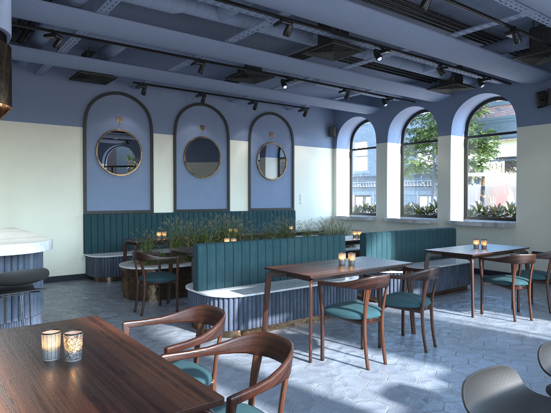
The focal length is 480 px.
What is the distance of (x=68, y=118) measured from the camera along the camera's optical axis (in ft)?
27.1

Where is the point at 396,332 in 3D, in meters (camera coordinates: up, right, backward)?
(-1.35, 1.30, -5.12)

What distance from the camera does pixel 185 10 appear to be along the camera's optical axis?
5.46 metres

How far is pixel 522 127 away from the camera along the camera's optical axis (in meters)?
8.32

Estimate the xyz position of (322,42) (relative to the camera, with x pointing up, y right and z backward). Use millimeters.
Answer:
(2179, 624, -6325)

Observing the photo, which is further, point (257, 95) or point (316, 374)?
point (257, 95)

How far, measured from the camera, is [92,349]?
216cm

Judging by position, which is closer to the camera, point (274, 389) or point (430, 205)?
point (274, 389)

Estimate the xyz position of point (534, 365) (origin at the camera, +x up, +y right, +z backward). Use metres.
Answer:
(-1.37, 2.22, -4.09)

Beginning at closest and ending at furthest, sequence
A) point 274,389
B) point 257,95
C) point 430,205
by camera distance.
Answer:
point 274,389
point 257,95
point 430,205

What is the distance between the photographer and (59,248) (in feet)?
26.9

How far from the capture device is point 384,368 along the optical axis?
4035 millimetres

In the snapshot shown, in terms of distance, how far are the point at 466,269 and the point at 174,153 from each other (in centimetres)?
572

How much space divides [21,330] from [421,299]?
3.42 metres

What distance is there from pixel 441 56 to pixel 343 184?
585 centimetres

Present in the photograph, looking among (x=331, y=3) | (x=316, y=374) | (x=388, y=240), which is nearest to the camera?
(x=316, y=374)

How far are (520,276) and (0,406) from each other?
6081mm

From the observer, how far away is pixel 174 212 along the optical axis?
30.9 feet

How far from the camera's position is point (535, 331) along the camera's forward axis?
5.14 metres

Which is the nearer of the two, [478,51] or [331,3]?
[331,3]

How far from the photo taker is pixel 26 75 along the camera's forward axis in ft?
25.7

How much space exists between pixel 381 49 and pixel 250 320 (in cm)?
397

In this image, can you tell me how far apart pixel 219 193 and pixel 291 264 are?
544 centimetres
